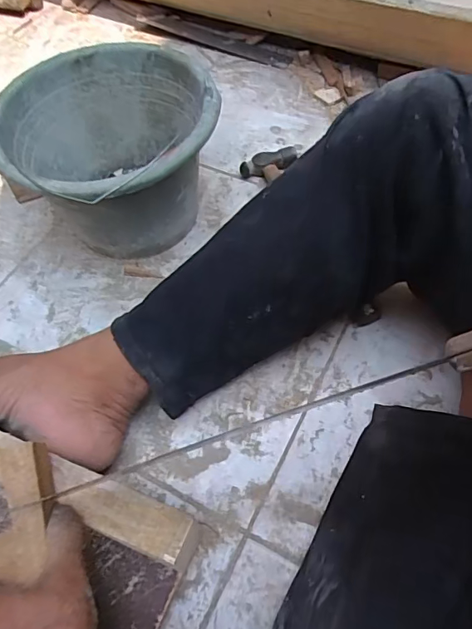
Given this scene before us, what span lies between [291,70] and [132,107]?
314 mm

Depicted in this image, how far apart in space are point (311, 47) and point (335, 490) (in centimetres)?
70.2

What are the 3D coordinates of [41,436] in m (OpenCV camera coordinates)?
(-0.173, 0.108, 0.422)

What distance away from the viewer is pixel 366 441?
44.2 cm

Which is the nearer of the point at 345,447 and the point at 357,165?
the point at 357,165

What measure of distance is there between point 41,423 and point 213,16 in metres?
0.76

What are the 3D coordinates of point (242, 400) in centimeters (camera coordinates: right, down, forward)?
(0.7, 9.0, 49.0)

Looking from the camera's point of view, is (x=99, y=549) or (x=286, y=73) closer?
(x=99, y=549)

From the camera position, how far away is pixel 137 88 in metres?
0.60

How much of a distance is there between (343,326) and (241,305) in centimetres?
15.5

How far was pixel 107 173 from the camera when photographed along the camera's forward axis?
66.0cm

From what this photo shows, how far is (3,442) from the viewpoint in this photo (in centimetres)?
40.6

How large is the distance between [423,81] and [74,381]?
390 mm

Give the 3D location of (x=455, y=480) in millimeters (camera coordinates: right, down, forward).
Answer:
(184, 139, 388)

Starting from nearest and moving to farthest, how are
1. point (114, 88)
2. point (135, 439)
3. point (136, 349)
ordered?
1. point (136, 349)
2. point (135, 439)
3. point (114, 88)

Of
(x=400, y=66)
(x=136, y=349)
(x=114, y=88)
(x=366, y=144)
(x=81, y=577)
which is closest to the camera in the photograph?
(x=81, y=577)

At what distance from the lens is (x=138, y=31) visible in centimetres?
87.9

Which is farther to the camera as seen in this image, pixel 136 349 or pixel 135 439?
pixel 135 439

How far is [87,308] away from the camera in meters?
0.56

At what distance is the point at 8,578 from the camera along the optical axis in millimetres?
328

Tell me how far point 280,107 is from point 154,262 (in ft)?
1.15

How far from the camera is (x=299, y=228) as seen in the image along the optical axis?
0.40 meters

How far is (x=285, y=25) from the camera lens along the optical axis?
755 mm
